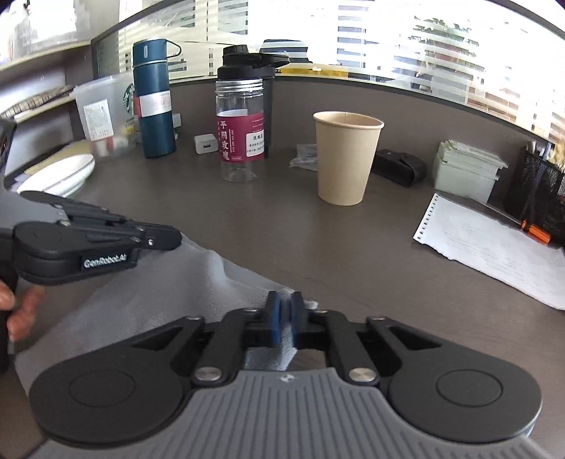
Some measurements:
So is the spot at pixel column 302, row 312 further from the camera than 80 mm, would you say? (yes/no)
Yes

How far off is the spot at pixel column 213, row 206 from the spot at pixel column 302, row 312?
216 mm

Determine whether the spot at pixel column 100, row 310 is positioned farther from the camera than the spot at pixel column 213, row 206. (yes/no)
No

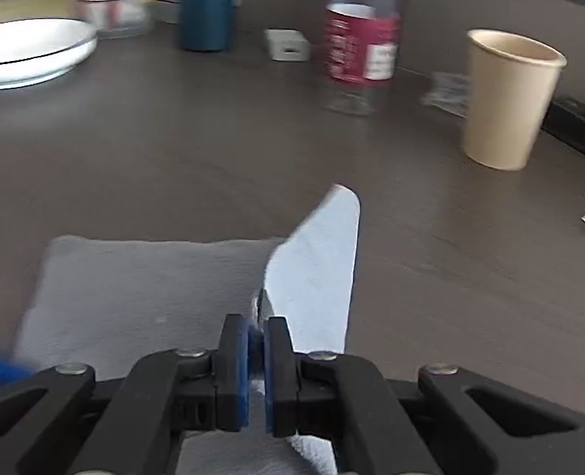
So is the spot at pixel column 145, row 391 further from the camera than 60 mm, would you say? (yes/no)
Yes

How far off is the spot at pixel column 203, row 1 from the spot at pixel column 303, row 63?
132 mm

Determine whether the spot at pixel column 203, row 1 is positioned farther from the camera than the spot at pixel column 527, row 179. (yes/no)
Yes

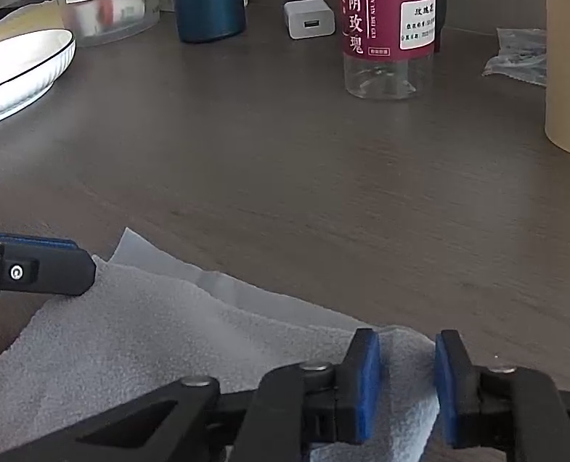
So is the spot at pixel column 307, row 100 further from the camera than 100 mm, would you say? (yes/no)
Yes

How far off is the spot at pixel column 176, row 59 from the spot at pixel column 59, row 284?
307 mm

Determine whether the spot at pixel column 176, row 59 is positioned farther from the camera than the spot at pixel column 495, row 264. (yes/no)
Yes

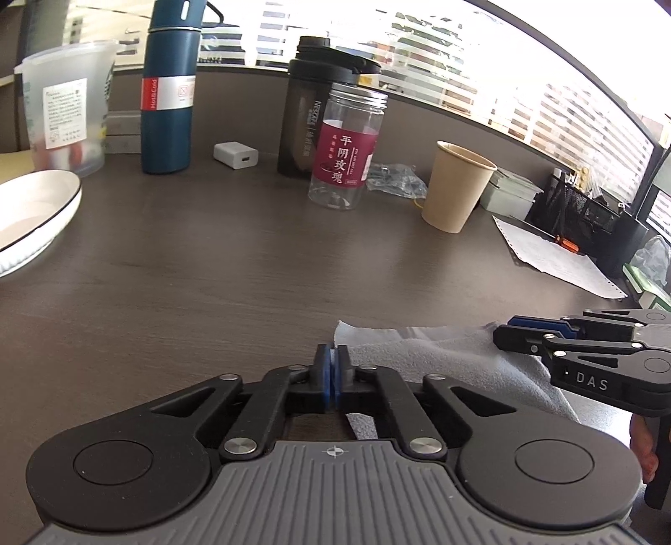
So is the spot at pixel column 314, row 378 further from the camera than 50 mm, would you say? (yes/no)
Yes

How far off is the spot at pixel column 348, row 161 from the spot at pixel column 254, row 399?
272 mm

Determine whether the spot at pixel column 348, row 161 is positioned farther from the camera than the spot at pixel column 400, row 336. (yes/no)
Yes

